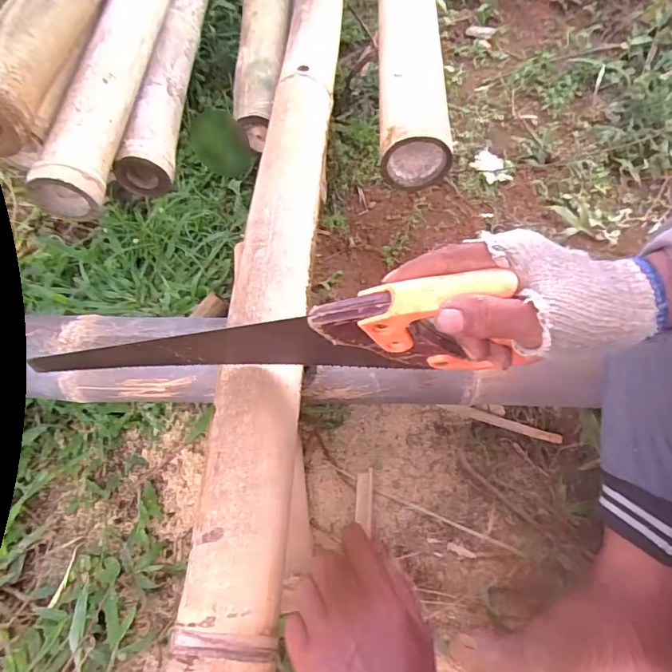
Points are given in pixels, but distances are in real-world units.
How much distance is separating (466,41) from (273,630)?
1.133 meters

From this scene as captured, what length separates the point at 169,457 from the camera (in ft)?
2.073

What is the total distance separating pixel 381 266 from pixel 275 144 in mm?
245

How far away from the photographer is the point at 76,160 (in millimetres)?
570

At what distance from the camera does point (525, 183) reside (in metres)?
0.826

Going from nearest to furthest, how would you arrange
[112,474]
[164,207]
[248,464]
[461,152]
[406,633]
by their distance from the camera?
[406,633] → [248,464] → [112,474] → [164,207] → [461,152]

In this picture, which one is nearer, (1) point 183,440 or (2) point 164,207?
(1) point 183,440

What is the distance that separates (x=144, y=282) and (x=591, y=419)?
0.641 meters

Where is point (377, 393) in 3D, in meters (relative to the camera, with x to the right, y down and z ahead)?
(0.045, 0.062, 0.520)

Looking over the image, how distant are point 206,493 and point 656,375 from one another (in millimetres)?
397

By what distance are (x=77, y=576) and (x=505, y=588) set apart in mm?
471

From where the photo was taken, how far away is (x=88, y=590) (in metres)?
0.537

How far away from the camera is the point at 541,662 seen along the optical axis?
408 mm

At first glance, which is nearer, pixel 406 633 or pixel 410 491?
pixel 406 633

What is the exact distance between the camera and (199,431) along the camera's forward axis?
0.644 metres

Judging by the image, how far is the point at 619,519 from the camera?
1.514 ft

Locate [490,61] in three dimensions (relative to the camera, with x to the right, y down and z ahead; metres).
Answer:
(0.319, -0.567, 1.008)

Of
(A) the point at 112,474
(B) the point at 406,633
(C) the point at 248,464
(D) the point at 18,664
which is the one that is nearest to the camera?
(B) the point at 406,633

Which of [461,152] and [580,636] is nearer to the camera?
[580,636]

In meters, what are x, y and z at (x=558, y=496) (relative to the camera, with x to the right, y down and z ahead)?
(0.250, 0.180, 0.550)

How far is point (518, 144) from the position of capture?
0.859 meters

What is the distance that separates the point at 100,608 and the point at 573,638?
46.8cm

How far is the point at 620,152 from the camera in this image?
82.0cm
